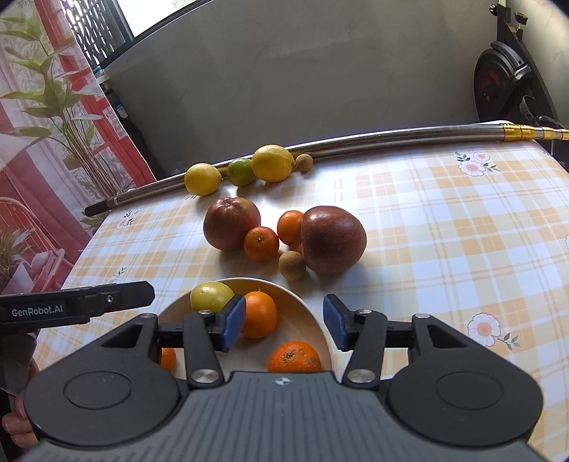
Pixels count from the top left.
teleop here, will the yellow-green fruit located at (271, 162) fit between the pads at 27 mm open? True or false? False.
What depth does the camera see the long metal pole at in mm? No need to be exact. 309
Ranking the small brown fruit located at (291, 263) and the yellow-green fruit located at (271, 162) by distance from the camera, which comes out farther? yellow-green fruit
